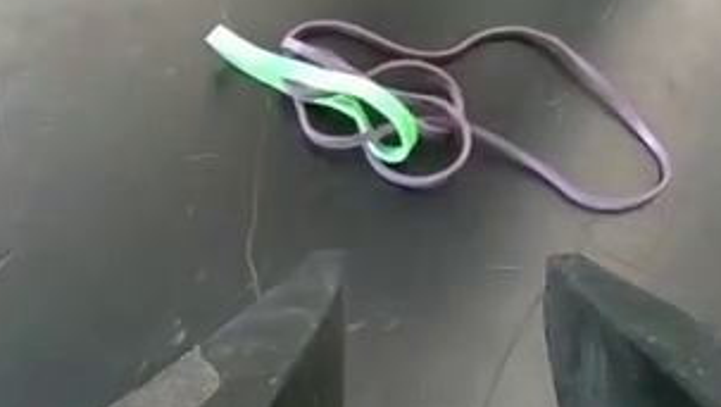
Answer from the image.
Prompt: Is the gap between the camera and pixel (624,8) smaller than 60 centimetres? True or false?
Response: true

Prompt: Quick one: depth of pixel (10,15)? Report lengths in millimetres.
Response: 260 millimetres, roughly.

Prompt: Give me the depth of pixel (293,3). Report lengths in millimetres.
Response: 273 millimetres.

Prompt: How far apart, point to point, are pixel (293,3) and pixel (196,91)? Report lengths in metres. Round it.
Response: That's roughly 0.05 metres.

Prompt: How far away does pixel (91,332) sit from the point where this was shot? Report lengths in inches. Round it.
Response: Roughly 8 inches.

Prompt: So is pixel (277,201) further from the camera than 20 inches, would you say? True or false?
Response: false

